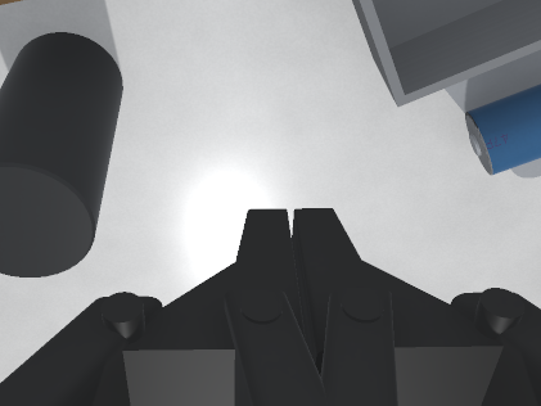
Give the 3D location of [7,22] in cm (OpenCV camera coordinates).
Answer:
(-7.4, -5.1, 17.4)

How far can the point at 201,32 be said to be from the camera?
0.595 ft

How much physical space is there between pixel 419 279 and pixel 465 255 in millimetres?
20

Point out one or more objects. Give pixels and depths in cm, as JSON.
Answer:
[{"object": "cylinder", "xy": [39, 161], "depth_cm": 12.8}]

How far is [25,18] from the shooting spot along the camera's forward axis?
0.569ft

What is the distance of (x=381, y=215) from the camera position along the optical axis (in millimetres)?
231

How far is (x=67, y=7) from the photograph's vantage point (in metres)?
0.173

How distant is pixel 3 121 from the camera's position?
5.47 inches

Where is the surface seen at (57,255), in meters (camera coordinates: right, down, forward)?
(-0.048, 0.012, 0.141)

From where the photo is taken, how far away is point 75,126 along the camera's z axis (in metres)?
0.145

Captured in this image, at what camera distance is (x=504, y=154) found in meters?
0.192

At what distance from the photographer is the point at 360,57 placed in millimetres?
191
